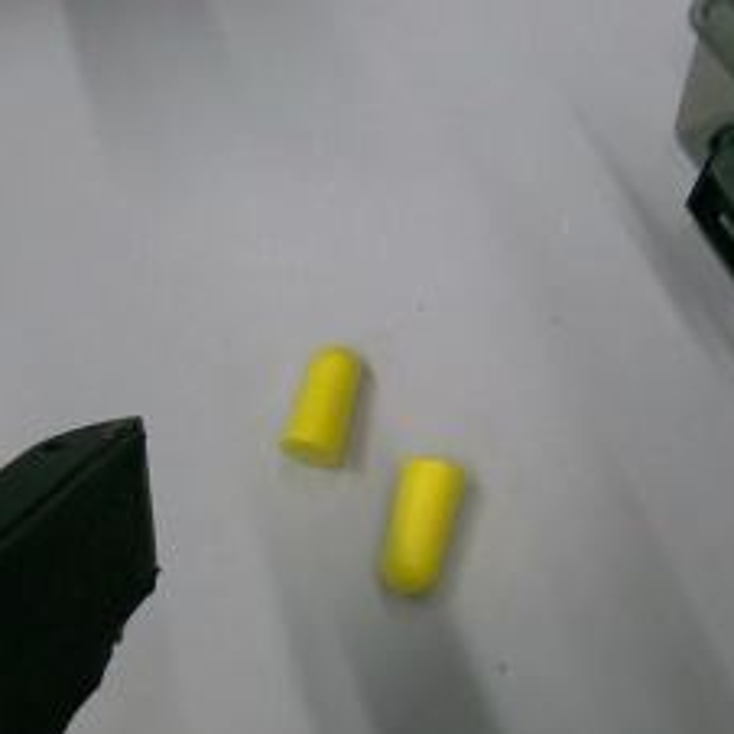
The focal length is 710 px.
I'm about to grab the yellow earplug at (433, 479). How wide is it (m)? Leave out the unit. 0.011
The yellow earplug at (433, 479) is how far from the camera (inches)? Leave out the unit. 5.3
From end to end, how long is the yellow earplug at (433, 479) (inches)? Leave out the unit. 1.0
